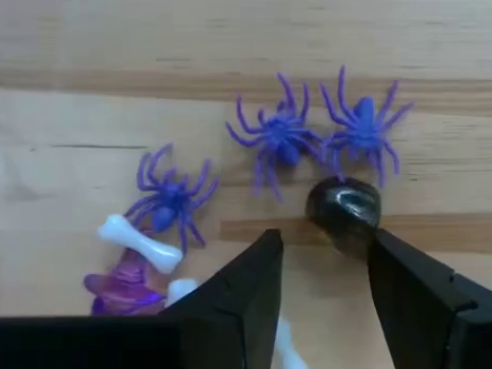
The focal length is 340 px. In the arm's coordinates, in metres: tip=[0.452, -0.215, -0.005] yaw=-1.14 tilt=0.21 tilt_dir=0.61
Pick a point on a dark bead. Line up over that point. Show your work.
Dark bead: at (343, 208)
Going straight down, the gripper lands at: (330, 243)
Gap right in the picture ≈ 0.004 m
Gap up in the picture ≈ 0.013 m
Picture right, in the arm's axes = (cos(yaw), sin(yaw)) = (cos(-1.14), sin(-1.14)) = (0.418, -0.909)
Picture up, in the arm's axes = (-sin(yaw), cos(yaw)) = (0.909, 0.418)
Move = gap right * picture right + gap up * picture up = 0.004 * (0.418, -0.909) + 0.013 * (0.909, 0.418) = (0.013, 0.002) m
Goal = tip + move = (0.452, -0.215) + (0.013, 0.002) = (0.465, -0.213) m
Length of the move = sqrt(0.013^2 + 0.002^2) = 0.013 m
Lined up already (within 0.02 m)? 0.013 < 0.02, so yes
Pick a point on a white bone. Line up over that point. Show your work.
White bone: at (118, 233)
Going straight down, the gripper lands at: (330, 243)
Gap right in the picture ≈ -0.064 m
Gap up in the picture ≈ 0.005 m
Picture right, in the arm's axes = (cos(yaw), sin(yaw)) = (cos(-1.14), sin(-1.14)) = (0.418, -0.909)
Picture up, in the arm's axes = (-sin(yaw), cos(yaw)) = (0.909, 0.418)
Move = gap right * picture right + gap up * picture up = -0.064 * (0.418, -0.909) + 0.005 * (0.909, 0.418) = (-0.022, 0.060) m
Goal = tip + move = (0.452, -0.215) + (-0.022, 0.060) = (0.430, -0.155) m
Length of the move = sqrt((-0.022)^2 + 0.060^2) = 0.064 m
Lined up already (within 0.02 m)? 0.064 >= 0.02, so no
